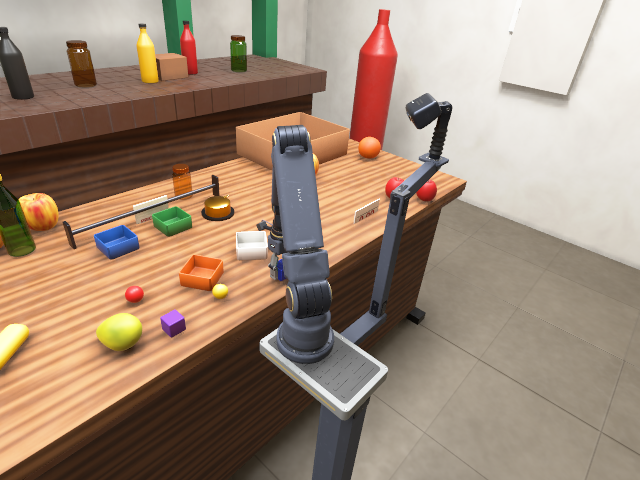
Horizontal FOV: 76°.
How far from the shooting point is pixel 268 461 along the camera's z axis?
5.589ft

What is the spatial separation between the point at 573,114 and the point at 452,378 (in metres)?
2.218

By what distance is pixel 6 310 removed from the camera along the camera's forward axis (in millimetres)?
1085

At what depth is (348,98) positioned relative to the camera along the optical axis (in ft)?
14.196

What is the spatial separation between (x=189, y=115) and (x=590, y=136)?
2.814m

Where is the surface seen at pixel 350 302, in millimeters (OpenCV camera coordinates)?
(130, 266, 1758)

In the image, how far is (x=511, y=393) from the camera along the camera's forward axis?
81.97 inches

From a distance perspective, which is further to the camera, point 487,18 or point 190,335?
point 487,18

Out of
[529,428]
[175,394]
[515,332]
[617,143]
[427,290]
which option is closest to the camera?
[175,394]

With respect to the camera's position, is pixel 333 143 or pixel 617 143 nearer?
pixel 333 143

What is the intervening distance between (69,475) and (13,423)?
23.2cm

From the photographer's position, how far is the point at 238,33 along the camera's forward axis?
3.774 m

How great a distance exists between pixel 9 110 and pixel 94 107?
276mm

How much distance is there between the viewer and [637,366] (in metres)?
2.300

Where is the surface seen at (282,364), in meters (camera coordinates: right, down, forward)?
(-0.082, 0.272, 0.902)

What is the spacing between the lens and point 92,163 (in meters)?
1.767

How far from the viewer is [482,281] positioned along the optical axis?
285.3cm

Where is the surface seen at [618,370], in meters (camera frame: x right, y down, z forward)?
(1.639, 0.717, 2.265)

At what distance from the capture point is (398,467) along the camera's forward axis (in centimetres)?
172.3

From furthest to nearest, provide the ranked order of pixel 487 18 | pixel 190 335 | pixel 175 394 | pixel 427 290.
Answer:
pixel 487 18 → pixel 427 290 → pixel 175 394 → pixel 190 335

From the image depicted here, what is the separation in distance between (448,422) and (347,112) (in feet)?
10.951

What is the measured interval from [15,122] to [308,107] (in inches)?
63.26

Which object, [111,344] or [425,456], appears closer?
[111,344]
